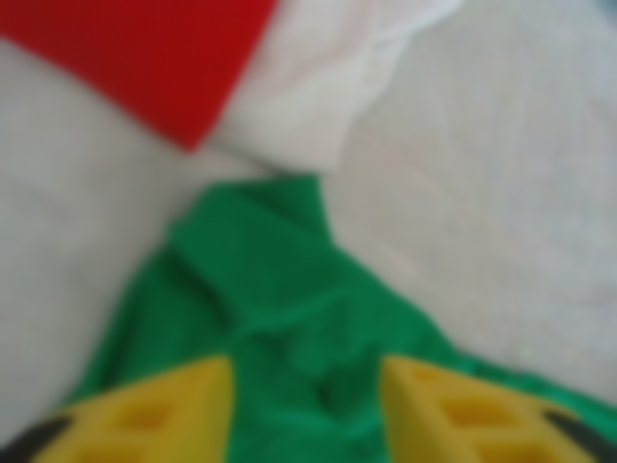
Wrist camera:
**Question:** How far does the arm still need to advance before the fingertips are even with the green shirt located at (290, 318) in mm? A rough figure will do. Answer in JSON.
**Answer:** {"value_mm": 53}

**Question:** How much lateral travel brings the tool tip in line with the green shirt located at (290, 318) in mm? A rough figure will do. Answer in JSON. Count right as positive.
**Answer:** {"right_mm": -6}

